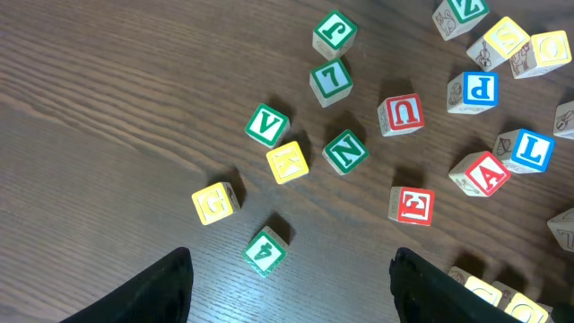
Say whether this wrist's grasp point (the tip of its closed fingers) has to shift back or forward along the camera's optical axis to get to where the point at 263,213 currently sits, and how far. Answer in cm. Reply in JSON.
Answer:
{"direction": "forward", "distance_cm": 18.9}

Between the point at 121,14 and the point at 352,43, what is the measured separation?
0.248 m

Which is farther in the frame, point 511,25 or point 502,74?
point 502,74

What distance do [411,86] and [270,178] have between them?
0.166 m

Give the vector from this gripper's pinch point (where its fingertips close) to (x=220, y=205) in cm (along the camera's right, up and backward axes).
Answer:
(-6.0, -0.5, -16.2)

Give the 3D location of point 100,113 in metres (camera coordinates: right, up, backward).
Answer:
(-0.197, 0.051, -0.303)

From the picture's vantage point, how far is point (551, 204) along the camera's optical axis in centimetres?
27.0

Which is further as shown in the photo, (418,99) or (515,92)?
(515,92)

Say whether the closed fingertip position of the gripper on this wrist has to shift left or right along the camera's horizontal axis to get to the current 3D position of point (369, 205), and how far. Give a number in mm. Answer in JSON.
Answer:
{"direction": "right", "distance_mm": 78}

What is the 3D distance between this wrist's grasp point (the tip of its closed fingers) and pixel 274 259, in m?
0.164

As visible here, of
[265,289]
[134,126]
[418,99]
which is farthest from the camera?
[134,126]

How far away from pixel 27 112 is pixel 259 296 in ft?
1.021

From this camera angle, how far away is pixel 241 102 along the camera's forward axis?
0.295 m

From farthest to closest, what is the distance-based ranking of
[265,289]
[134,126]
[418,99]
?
[134,126] > [265,289] > [418,99]

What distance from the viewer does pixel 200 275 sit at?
283 millimetres

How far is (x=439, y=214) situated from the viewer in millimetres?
275

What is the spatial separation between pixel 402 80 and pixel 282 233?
19.1 centimetres

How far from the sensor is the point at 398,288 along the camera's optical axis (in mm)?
90

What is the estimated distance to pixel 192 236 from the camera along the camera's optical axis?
287mm

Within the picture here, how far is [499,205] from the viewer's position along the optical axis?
0.895 feet

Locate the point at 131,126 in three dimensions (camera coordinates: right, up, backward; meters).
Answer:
(-0.163, 0.036, -0.300)

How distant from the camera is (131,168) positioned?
29.6 cm

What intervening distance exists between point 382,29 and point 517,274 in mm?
267

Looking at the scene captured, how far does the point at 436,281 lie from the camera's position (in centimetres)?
7.1

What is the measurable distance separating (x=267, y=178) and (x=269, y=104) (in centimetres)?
7.4

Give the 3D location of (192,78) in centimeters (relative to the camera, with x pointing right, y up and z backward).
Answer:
(-10.0, 8.6, -30.1)

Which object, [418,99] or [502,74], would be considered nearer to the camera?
[418,99]
